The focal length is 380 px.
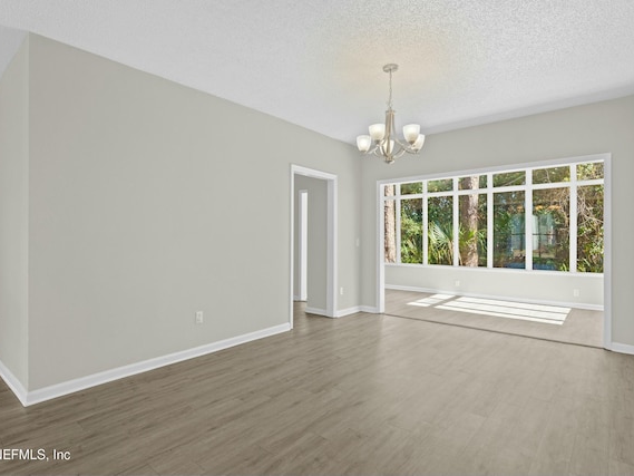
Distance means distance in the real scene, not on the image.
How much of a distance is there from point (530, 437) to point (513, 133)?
381 cm

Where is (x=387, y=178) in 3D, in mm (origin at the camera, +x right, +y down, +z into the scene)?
(1115, -943, 6136)

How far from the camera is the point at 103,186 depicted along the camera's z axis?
10.5 feet

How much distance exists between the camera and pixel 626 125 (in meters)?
4.22

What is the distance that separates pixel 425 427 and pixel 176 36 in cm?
333

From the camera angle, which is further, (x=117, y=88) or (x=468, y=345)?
(x=468, y=345)

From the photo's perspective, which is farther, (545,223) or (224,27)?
(545,223)

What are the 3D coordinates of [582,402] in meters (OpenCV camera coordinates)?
(1.99, 1.24, 2.93)

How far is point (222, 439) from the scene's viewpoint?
2321 millimetres

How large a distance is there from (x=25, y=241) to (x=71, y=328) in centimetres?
76

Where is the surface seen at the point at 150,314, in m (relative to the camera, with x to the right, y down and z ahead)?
(-1.56, 0.72, 3.54)

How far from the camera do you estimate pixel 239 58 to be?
328cm

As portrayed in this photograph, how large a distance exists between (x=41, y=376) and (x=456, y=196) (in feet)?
26.4

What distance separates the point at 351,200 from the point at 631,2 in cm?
406

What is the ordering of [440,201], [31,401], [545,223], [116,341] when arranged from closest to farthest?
[31,401], [116,341], [545,223], [440,201]

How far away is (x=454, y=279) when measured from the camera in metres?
8.47

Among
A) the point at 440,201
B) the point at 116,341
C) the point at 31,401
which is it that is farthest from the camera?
the point at 440,201

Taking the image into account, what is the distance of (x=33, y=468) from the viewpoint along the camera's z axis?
2.00m

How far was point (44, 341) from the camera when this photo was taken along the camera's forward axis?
2.85 meters

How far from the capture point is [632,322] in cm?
419

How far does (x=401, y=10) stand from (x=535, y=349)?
377 cm

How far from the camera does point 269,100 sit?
4305 millimetres

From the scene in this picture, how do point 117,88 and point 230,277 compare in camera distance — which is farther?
point 230,277
